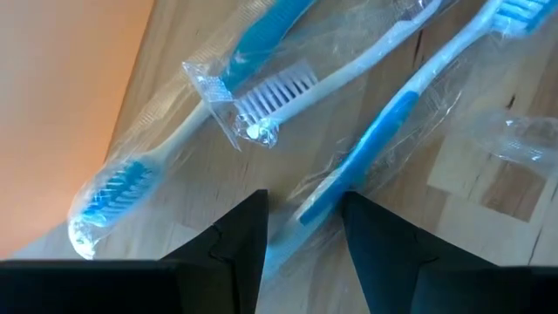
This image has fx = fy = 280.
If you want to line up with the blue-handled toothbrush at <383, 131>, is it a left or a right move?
Right.

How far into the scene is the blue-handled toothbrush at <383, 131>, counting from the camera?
About 10.0 centimetres.

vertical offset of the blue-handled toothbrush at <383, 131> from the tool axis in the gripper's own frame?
Up by 3.1 centimetres.

